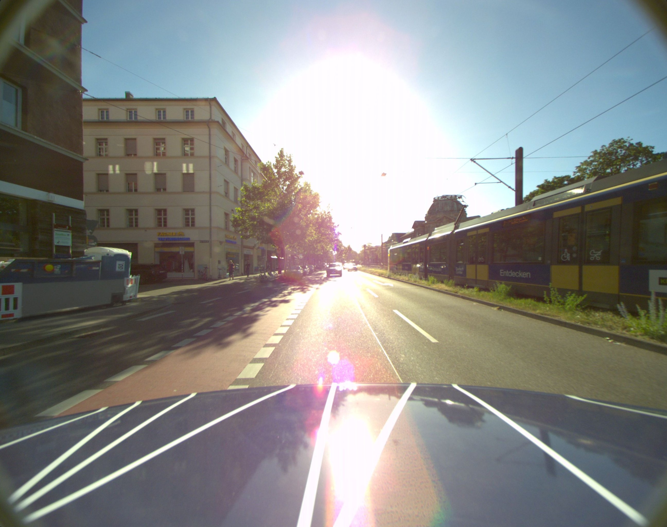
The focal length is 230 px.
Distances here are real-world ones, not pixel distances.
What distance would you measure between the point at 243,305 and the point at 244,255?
809 inches

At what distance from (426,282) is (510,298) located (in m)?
6.83

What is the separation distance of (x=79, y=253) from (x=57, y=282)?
12.9ft

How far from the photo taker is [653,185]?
4507 millimetres

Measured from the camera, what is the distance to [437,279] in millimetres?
13781

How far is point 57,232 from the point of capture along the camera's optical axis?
944 cm

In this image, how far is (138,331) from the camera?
645cm

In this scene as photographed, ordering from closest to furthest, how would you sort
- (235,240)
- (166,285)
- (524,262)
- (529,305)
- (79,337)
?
(79,337), (529,305), (524,262), (166,285), (235,240)

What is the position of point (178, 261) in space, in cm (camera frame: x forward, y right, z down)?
(2756, -1841, -55)

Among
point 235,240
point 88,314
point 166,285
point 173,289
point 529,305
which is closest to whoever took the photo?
point 529,305

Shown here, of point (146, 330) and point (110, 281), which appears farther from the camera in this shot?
point (110, 281)

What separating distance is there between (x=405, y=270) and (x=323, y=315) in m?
14.1

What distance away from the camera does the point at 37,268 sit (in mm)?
6843

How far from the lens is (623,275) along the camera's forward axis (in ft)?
16.0

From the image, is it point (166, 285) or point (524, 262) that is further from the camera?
point (166, 285)

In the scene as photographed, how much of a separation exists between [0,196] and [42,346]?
23.9ft

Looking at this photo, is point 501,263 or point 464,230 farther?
point 464,230

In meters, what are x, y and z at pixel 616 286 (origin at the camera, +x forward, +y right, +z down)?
(5.02, 6.03, 0.42)

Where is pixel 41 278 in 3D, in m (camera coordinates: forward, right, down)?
(6.97, -8.72, 0.38)

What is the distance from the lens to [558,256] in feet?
20.7

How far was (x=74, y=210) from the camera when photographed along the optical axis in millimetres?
10135

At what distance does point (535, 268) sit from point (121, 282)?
580 inches

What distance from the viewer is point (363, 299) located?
33.6 ft
